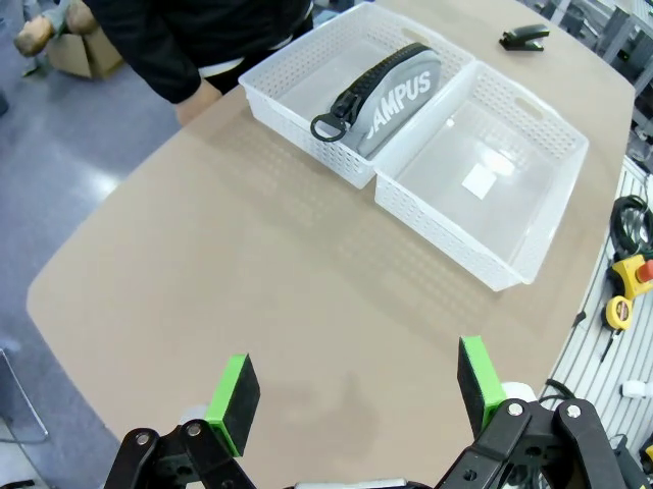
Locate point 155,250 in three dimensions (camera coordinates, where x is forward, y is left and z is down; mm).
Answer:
(423, 214, -1)

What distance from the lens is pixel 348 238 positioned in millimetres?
443

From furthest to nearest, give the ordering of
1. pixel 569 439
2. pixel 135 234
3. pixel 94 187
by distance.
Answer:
pixel 94 187 → pixel 135 234 → pixel 569 439

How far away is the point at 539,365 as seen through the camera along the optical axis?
15.60 inches

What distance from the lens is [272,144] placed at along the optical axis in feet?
1.607

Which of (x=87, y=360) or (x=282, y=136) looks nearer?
(x=87, y=360)

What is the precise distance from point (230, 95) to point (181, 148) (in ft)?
0.384

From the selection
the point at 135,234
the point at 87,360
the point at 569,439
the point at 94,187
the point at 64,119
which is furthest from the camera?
the point at 64,119

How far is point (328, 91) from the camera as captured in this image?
0.528 metres

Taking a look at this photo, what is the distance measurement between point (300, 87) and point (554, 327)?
1.634ft

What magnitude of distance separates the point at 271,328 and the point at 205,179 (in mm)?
215

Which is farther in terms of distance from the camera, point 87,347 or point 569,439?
point 87,347

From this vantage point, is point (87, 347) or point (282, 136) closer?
point (87, 347)

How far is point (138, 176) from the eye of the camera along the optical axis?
46.0cm

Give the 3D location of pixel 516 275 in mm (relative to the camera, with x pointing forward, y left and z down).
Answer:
(359, -199, 26)

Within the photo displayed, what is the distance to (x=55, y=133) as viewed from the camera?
5.175ft

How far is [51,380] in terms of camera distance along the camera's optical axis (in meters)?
1.133

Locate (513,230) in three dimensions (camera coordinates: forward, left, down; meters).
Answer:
(0.460, -0.250, -0.027)

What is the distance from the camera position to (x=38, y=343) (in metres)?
1.181

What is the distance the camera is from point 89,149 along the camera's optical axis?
1541mm

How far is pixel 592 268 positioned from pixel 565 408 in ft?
1.599

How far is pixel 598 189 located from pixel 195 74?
71.1cm

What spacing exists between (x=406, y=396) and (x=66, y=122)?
215.6 centimetres
